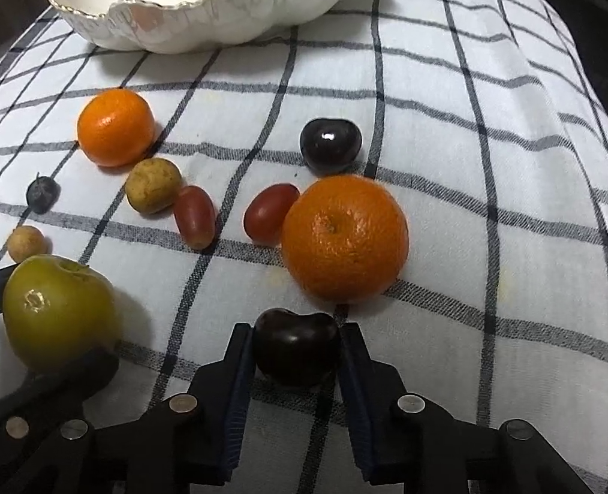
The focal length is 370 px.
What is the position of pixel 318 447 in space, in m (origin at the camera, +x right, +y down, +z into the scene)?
(0.006, 0.072, 0.119)

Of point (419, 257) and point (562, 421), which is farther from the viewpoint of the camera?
point (419, 257)

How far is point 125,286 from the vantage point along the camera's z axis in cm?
15.2

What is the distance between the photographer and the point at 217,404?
0.082 m

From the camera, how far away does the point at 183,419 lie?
0.238ft

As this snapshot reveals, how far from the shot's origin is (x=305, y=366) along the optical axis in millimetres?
113

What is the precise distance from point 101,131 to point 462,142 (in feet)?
0.616

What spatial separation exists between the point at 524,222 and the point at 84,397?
19.3 cm

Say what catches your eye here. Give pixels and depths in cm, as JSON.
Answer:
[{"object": "white scalloped bowl", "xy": [225, 14], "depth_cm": 17.1}]

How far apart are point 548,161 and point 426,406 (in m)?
0.151

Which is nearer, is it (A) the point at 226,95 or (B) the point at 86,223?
(B) the point at 86,223

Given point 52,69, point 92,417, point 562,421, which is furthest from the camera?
point 52,69

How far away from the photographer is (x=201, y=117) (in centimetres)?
19.9

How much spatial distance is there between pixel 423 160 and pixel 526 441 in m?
0.140

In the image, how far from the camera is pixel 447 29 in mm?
226

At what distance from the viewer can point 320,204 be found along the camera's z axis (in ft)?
0.423

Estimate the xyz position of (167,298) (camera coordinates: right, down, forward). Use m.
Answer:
(-0.058, 0.022, 0.149)

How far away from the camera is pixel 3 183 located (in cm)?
18.8
